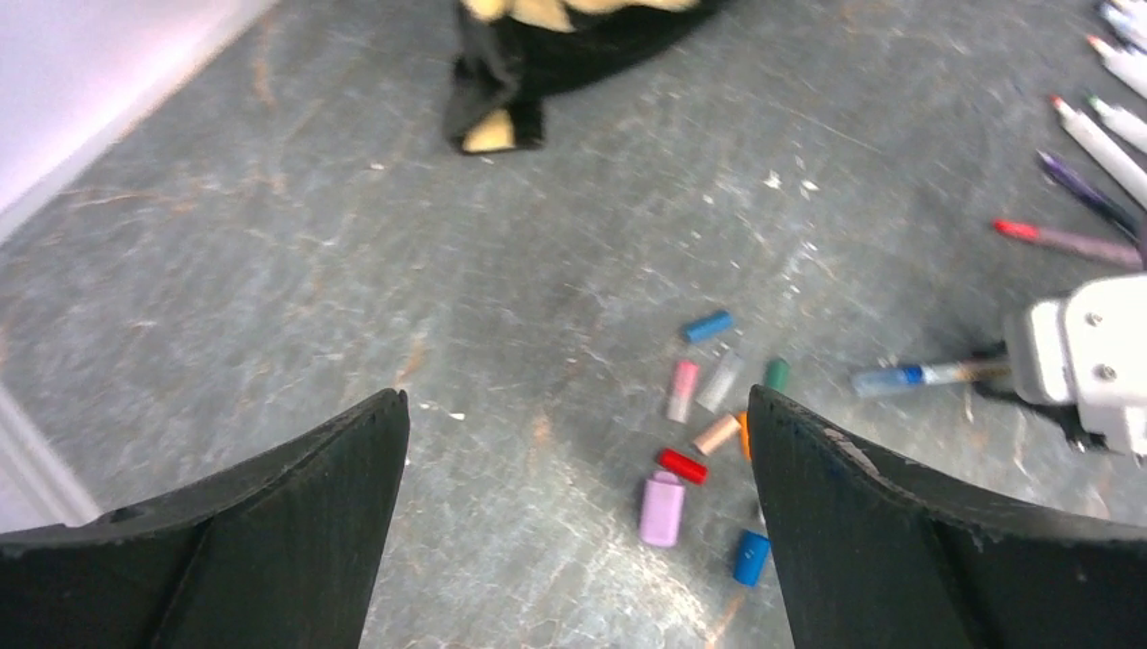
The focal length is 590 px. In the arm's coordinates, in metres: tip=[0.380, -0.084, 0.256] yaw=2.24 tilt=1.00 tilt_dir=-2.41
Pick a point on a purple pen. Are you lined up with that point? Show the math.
Purple pen: pixel (1101, 203)
Going straight down, the gripper lands at: (611, 397)
Offset right in the image ~ 0.325 m
Offset up in the image ~ 0.125 m
Image right, in the arm's axes = (cos(yaw), sin(yaw)) = (cos(2.24), sin(2.24)) = (-0.620, 0.784)
Image up, in the arm's axes = (-sin(yaw), cos(yaw)) = (-0.784, -0.620)
Move = offset right * image right + offset up * image up = 0.325 * (-0.620, 0.784) + 0.125 * (-0.784, -0.620) = (-0.299, 0.177) m
New position = tip + move = (0.380, -0.084) + (-0.299, 0.177) = (0.081, 0.093) m
Length of the move = sqrt((-0.299)**2 + 0.177**2) = 0.347 m
Lined up (within 0.02 m)? 0.347 >= 0.02, so no
